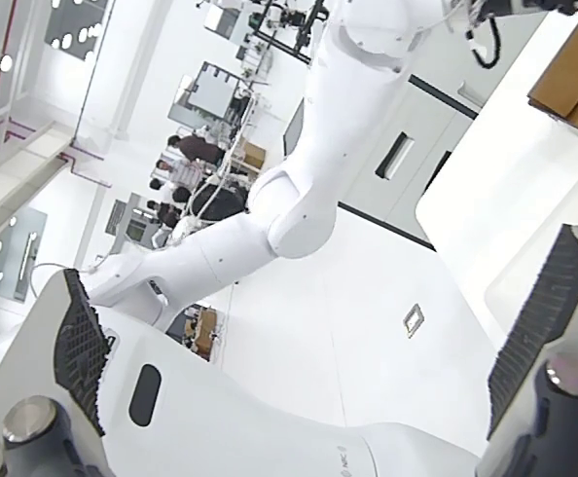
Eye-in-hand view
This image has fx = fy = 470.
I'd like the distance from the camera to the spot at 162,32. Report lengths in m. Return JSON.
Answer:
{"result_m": 5.63}
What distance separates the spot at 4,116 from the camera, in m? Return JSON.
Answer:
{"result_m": 5.83}
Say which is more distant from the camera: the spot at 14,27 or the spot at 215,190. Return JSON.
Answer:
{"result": "spot at 14,27"}
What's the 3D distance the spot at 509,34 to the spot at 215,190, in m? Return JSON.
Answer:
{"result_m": 2.97}
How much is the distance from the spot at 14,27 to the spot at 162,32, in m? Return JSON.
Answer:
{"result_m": 1.57}
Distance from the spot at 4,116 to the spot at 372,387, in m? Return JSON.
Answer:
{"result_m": 5.54}
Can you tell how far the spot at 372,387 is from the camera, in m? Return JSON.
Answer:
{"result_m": 2.71}
